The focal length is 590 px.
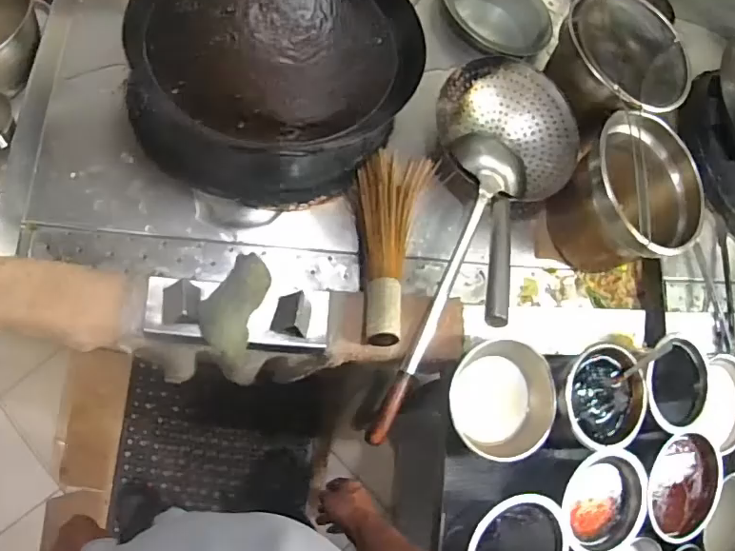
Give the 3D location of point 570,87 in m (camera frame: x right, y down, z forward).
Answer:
(0.372, -0.307, 0.947)

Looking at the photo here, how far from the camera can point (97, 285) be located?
0.736 meters

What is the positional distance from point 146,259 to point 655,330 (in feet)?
2.875

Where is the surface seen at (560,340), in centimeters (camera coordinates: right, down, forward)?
(32.1, 10.9, 91.9)

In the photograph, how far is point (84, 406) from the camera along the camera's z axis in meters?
1.376

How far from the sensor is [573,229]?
3.054 feet

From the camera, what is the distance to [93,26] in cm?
89.1

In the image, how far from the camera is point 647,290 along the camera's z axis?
100.1cm

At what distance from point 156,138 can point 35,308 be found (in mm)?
313

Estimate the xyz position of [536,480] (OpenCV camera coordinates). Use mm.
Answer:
(256, 289, 780)

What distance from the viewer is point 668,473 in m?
0.802

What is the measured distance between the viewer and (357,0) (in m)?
0.867

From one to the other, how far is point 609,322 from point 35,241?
944 millimetres

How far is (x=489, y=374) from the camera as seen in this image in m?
0.822

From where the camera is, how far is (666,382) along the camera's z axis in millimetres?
831
